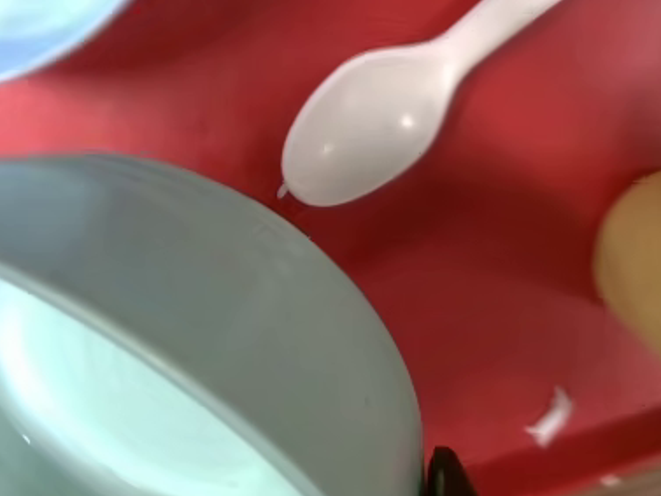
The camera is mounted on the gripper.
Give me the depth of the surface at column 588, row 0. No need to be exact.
16 cm.
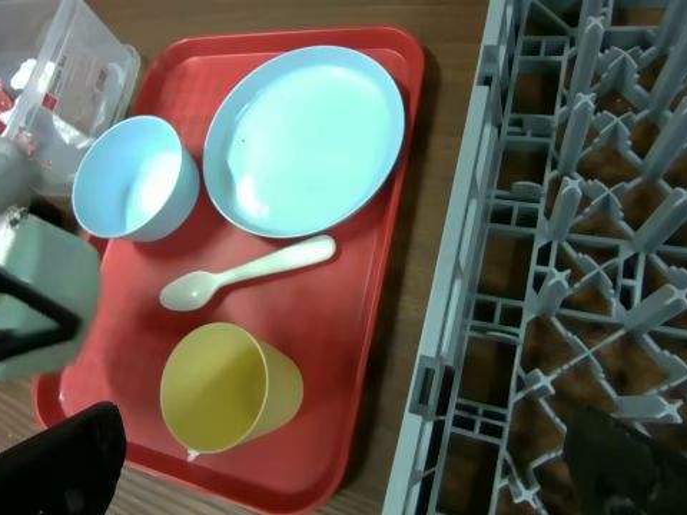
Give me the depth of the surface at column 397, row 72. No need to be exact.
41 cm.
